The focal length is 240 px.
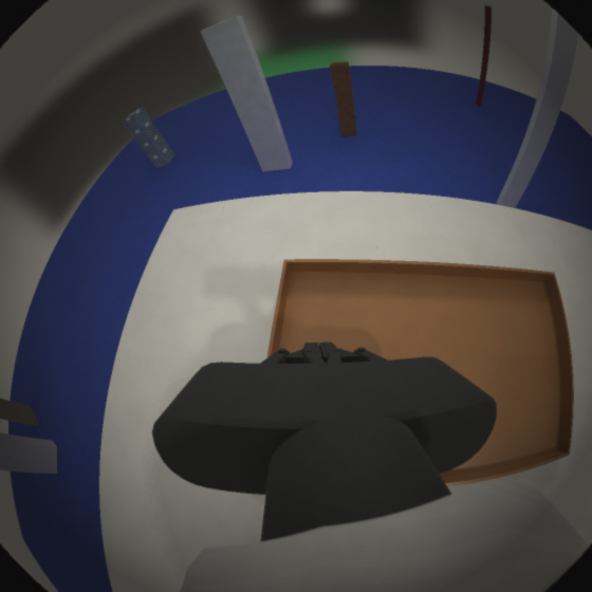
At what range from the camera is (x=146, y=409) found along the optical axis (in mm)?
223

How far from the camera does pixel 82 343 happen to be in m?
1.300

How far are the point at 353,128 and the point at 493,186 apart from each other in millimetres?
1058

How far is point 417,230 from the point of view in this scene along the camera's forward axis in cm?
23.9

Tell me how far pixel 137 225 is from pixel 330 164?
160.5 centimetres

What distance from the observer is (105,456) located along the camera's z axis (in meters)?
0.205

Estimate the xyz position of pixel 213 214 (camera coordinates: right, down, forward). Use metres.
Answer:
(-0.123, -0.121, 0.327)

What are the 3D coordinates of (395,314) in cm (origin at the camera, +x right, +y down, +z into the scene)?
(9.1, 1.7, 20.6)

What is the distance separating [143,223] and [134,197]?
65.3cm

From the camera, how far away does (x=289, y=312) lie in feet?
0.758

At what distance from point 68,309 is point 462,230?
2.701 m

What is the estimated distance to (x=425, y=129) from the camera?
1.404 meters

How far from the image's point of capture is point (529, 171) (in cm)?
69.2

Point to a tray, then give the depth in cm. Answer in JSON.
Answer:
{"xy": [455, 327], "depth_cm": 18.6}

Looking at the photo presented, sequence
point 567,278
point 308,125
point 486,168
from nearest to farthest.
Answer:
1. point 567,278
2. point 486,168
3. point 308,125

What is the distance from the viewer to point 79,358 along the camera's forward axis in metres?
1.248

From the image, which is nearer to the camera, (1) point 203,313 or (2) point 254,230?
(1) point 203,313

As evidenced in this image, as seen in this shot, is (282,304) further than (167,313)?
No
